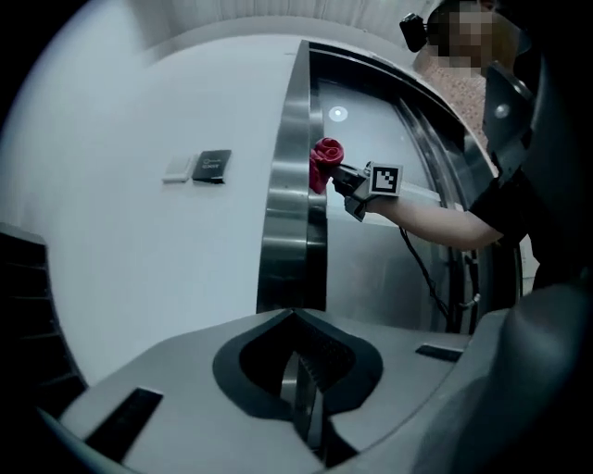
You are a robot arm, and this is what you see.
The range from the camera to the switch at (176, 170) is 28.3 centimetres.
The picture puts the spot at pixel (184, 233) at a depth of 25.0 centimetres.
As for the spot at pixel (252, 245) and the cloth at (324, 163), the farther away is the cloth at (324, 163).
The camera is separated from the spot at pixel (386, 193) by 24.8 centimetres.
The spot at pixel (379, 272) is at a depth of 44.7 centimetres.
From the viewpoint of this photo, the spot at pixel (193, 217) is 25.9 centimetres away.
Between the spot at pixel (229, 302) and the spot at pixel (214, 218), the one that lies farther from the camera is the spot at pixel (214, 218).
